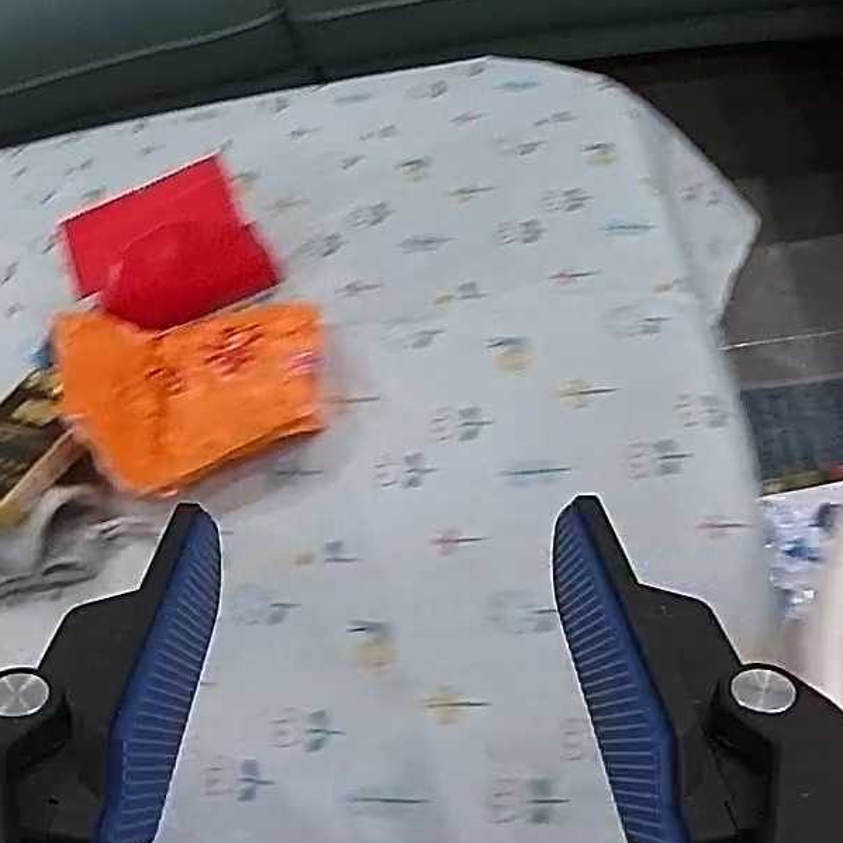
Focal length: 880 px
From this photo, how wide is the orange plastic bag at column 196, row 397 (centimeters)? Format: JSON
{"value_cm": 10.2}
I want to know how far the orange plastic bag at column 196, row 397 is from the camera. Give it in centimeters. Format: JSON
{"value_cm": 34.5}
